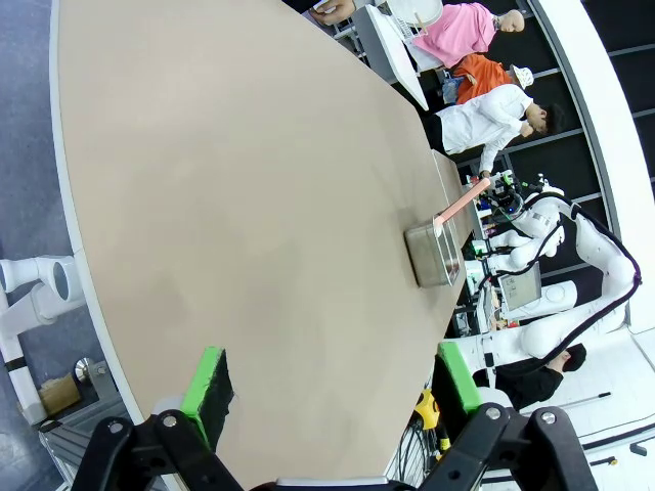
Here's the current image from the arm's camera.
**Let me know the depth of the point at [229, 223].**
The camera sees the point at [229, 223] at a depth of 25.2 cm.

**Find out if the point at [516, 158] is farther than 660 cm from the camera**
Nope.

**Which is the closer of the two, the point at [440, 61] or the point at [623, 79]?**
Of the point at [440, 61] and the point at [623, 79], the one in front from the camera's view is the point at [440, 61].

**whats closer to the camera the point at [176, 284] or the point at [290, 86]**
Between the point at [290, 86] and the point at [176, 284], the nearer to the camera turns out to be the point at [176, 284].

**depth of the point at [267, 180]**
The depth of the point at [267, 180] is 30.6 cm.

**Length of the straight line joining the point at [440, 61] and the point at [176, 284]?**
The straight-line distance between the point at [440, 61] and the point at [176, 284] is 270.4 cm.

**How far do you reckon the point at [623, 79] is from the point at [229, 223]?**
The 3D distance between the point at [623, 79] and the point at [229, 223] comes to 472.1 cm.

